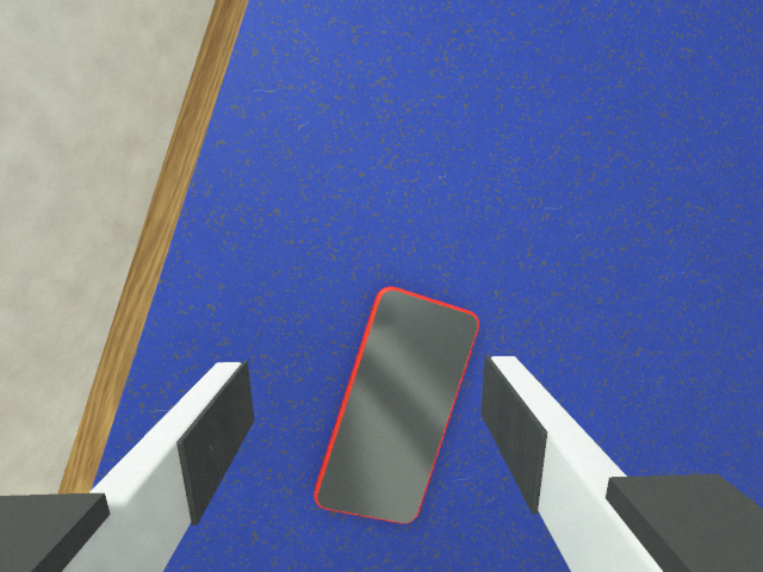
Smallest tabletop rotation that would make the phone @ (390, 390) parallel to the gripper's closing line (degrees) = 71°
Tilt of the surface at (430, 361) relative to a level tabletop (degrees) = 0°
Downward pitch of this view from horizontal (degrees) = 80°
